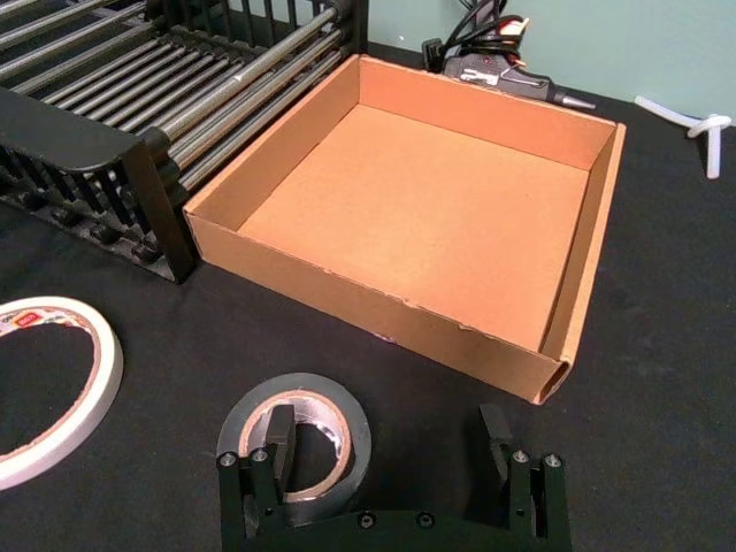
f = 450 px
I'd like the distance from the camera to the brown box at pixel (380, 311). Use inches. The brown box at pixel (380, 311) sits about 8.5 in away.
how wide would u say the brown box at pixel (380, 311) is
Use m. Just about 0.200 m.
